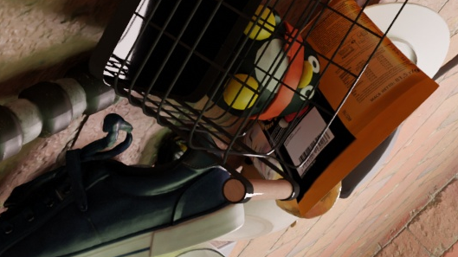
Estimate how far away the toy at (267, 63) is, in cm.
70.9
